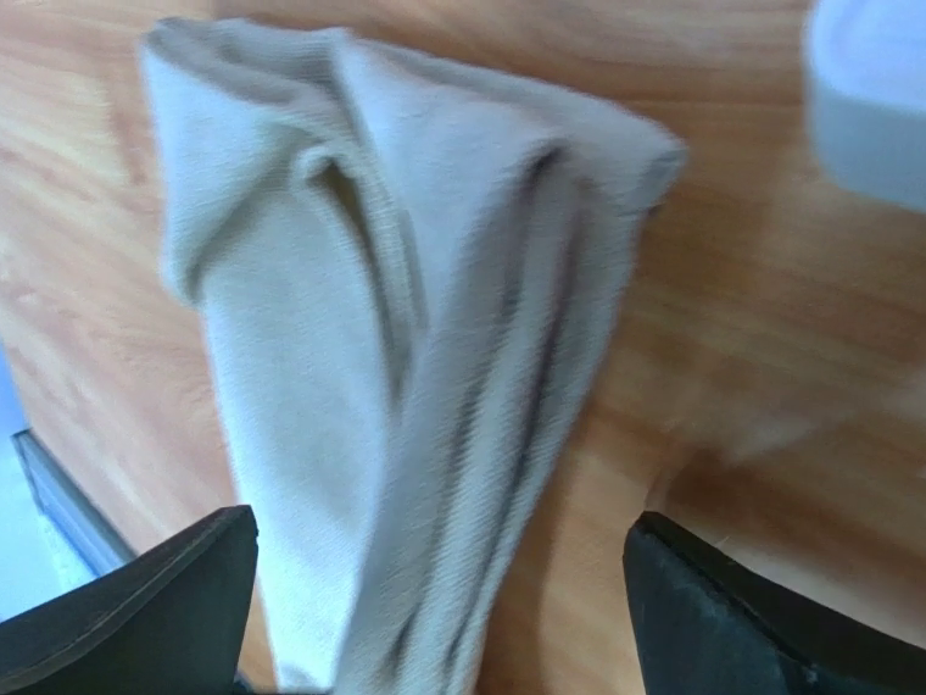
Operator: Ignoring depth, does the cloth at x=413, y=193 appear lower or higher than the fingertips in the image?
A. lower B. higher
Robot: B. higher
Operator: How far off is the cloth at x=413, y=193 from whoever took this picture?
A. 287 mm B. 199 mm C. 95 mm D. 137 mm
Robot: D. 137 mm
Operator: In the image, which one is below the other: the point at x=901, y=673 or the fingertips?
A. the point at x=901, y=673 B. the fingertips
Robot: A. the point at x=901, y=673
